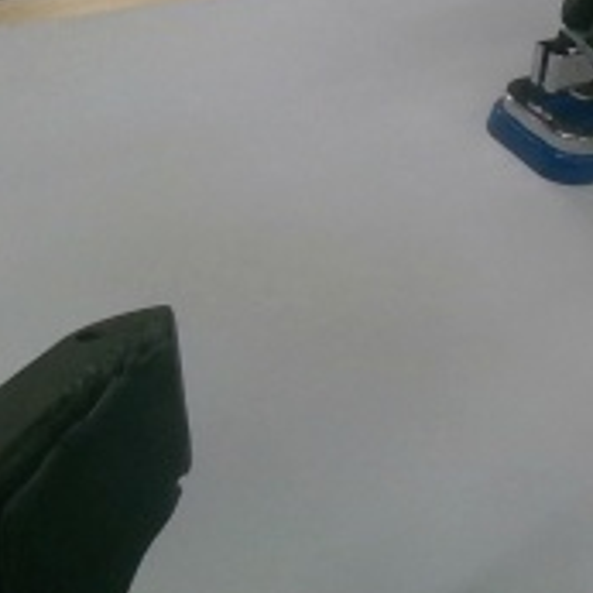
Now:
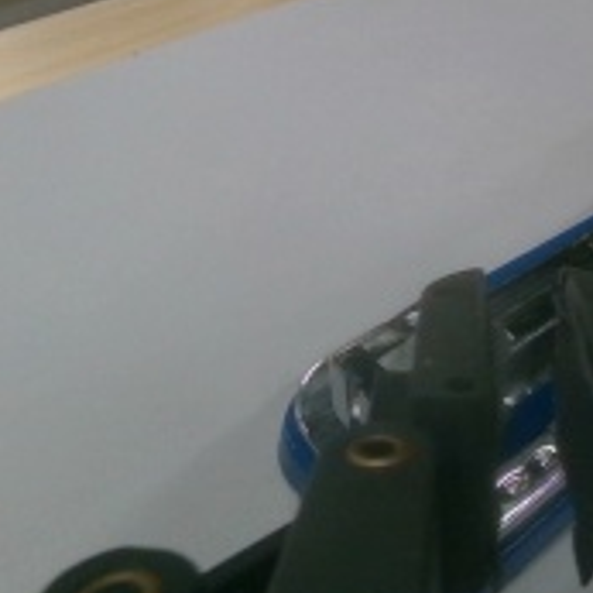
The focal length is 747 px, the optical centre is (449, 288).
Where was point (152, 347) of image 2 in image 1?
[416, 83]
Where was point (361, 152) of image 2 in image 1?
[531, 25]
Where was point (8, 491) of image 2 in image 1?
[351, 119]
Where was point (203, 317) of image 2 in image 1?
[443, 76]
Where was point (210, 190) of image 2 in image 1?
[442, 29]
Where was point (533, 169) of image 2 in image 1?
out of view
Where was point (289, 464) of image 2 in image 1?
[495, 123]
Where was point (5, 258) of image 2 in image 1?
[330, 41]
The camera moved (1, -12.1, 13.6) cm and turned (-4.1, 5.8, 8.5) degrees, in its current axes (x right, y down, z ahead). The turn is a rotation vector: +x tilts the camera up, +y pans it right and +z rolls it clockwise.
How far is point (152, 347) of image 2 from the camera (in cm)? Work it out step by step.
In image 1: (416, 83)
Lens distortion: small
Corrected for the turn = (416, 83) rotated by (4.1, -5.8, -8.5) degrees = (303, 35)
Parallax in y = 35 − 347 = -312 px
Pixels from centre = 35 − 288 = -253 px
Depth = (focal length × move down − pixels from centre × move ahead) / parallax = (747 × (-12.1) − (-253) × 13.6) / (-312) = (-9038.7 − (-3440.8)) / (-312) = -5597.9 / (-312) = 17.9 cm
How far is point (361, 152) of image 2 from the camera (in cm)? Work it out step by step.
In image 1: (531, 25)
Lens distortion: small
Corrected for the turn = (531, 25) rotated by (4.1, -5.8, -8.5) degrees = (412, -40)
Parallax in y = -40 − 152 = -192 px
Pixels from centre = -40 − 288 = -328 px
Depth = (focal length × move down − pixels from centre × move ahead) / parallax = (747 × (-12.1) − (-328) × 13.6) / (-192) = (-9038.7 − (-4460.8)) / (-192) = -4577.9 / (-192) = 23.8 cm
